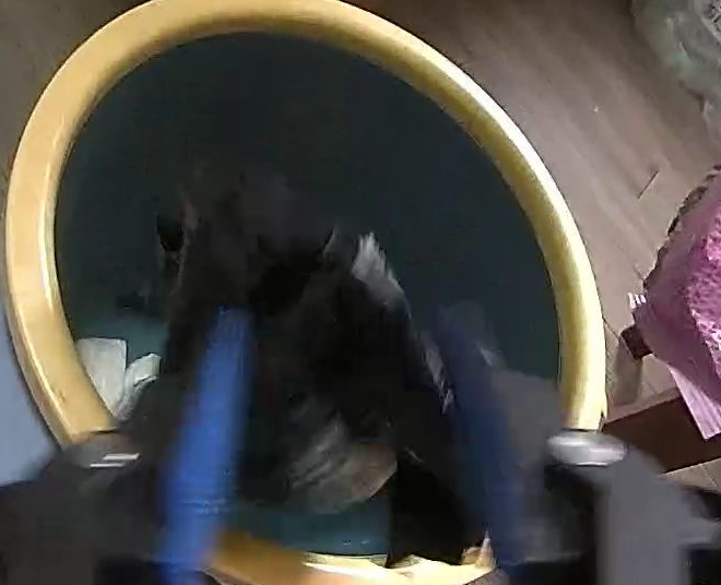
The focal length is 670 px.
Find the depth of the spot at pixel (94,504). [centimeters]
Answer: Looks like 7.2 centimeters.
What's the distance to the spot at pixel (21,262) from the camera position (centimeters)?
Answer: About 18.0 centimeters from the camera.
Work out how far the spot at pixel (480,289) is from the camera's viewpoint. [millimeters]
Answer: Close to 356 millimeters.
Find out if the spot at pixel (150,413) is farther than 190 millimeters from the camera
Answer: no
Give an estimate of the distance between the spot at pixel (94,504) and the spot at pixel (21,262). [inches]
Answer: Roughly 5.2 inches.
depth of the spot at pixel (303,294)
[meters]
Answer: It's about 0.125 meters away.
